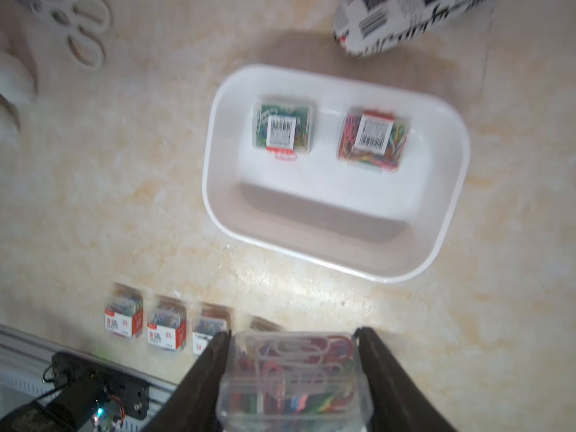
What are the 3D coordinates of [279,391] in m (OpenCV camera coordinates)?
(-0.002, 0.050, 0.075)

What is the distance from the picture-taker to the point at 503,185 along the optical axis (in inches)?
10.23

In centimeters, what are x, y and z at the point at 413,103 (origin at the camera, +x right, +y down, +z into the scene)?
(11.6, -9.6, 22.0)

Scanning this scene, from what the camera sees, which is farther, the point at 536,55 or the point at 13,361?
the point at 13,361

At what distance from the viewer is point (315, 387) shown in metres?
0.076

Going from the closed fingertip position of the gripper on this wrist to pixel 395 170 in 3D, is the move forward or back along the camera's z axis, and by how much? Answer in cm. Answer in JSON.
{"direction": "forward", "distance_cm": 17.8}

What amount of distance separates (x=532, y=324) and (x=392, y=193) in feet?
0.702

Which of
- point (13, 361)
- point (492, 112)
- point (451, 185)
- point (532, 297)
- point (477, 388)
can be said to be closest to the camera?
point (451, 185)

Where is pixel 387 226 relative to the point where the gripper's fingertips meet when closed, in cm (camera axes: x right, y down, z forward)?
(12.0, -3.8, 19.8)

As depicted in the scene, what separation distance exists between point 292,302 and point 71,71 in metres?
0.448

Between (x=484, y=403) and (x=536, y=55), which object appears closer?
(x=536, y=55)

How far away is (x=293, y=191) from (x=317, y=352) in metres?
0.239

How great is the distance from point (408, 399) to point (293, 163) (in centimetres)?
26.8

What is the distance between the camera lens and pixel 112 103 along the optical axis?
0.351 m

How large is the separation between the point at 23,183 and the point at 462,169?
633 millimetres

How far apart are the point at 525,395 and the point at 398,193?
278mm

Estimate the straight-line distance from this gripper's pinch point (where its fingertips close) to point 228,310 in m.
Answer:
0.299

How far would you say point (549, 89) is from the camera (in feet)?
0.780

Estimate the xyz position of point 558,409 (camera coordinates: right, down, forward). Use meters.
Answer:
(0.324, 0.216, 0.287)

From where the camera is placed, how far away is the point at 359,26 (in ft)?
0.768

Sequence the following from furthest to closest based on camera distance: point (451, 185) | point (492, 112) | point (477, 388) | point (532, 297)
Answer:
point (477, 388) > point (532, 297) > point (492, 112) > point (451, 185)

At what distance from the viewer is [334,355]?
0.277ft

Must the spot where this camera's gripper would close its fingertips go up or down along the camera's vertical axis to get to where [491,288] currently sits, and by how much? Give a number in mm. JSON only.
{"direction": "down", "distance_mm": 30}

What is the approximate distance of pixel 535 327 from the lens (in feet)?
0.908

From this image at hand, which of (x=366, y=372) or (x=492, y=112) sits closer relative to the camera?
(x=366, y=372)

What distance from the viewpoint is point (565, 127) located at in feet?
0.788

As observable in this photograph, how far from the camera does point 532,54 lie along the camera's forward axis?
236mm
